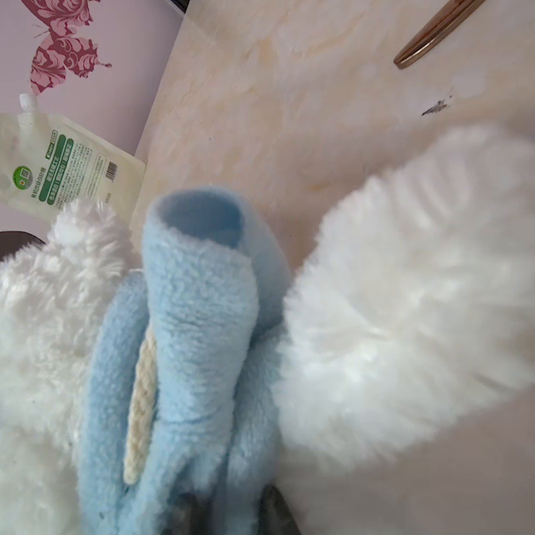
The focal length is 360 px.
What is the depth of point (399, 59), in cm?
24.1
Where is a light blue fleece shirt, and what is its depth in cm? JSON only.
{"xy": [210, 287], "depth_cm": 7.2}
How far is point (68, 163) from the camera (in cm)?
51.6
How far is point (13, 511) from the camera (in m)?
0.105
